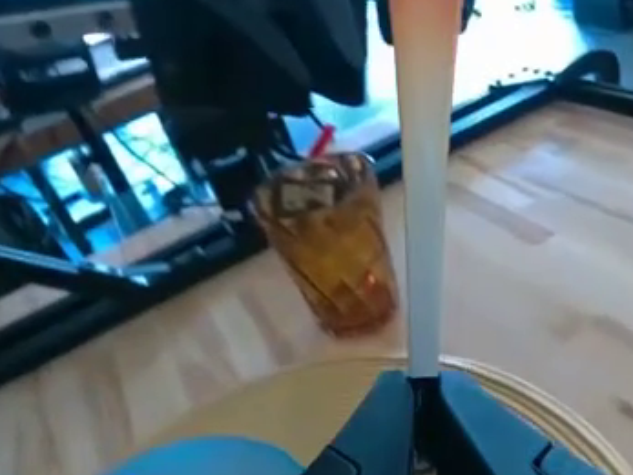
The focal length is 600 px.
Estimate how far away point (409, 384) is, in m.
0.100
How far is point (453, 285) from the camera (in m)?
0.454
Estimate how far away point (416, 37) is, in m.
0.086
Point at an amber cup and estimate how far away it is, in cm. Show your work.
Pixel: (303, 192)
Edges: (306, 160), (350, 335)
Span in the image = sqrt((350 - 306)^2 + (335 - 160)^2) = 180 px
Actual span: about 13.0 cm
Depth = focal length * actual span / span in the image = 600 * 13.0 / 180 = 43.3 cm
